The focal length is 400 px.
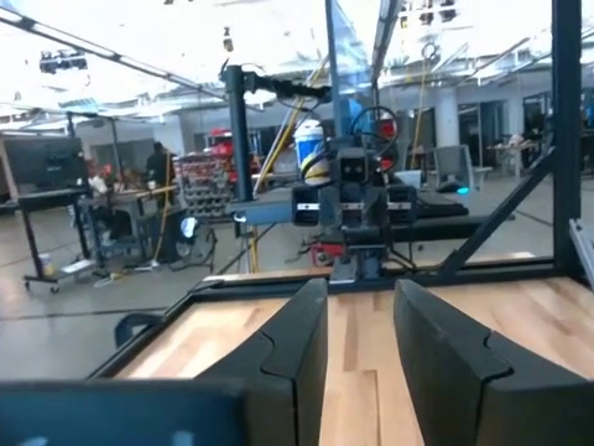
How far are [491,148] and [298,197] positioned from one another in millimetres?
3929

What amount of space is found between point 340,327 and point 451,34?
404.8 centimetres

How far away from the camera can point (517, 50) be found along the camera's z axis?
3.760 m

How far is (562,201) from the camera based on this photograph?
635 mm

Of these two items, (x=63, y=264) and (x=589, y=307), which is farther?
(x=63, y=264)

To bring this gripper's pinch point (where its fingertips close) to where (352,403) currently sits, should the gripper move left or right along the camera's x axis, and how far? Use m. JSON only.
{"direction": "right", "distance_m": 0.033}

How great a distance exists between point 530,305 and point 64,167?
384.1cm

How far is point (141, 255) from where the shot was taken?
3.670 m

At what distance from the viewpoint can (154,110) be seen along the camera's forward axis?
4346 millimetres

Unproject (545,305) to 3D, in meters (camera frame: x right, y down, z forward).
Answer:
(0.352, 0.117, 0.541)

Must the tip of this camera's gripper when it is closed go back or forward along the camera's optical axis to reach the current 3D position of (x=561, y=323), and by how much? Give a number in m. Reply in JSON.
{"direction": "forward", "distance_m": 0.376}

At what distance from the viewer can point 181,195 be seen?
3.855m

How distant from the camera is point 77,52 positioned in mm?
4098

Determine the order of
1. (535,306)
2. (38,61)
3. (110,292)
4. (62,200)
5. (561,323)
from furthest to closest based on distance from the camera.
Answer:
(38,61) → (62,200) → (110,292) → (535,306) → (561,323)

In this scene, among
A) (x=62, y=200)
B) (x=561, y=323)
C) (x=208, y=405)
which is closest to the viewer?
(x=208, y=405)

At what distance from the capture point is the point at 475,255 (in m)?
0.761

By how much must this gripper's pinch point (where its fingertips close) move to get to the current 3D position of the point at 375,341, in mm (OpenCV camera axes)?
(74, 118, 353)

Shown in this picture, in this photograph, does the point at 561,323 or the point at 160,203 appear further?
the point at 160,203

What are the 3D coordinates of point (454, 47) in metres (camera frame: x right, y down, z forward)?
(1.531, -1.698, 3.782)

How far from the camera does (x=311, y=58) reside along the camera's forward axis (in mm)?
4044

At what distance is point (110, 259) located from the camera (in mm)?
3740

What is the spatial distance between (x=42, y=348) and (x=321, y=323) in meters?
2.868

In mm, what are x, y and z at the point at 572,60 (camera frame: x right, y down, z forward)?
(429, -254, 592)

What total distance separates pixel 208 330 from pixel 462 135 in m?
3.981

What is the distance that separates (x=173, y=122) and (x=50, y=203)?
1.545m

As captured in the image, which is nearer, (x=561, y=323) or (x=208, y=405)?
(x=208, y=405)

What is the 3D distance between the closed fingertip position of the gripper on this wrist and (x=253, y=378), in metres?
0.056
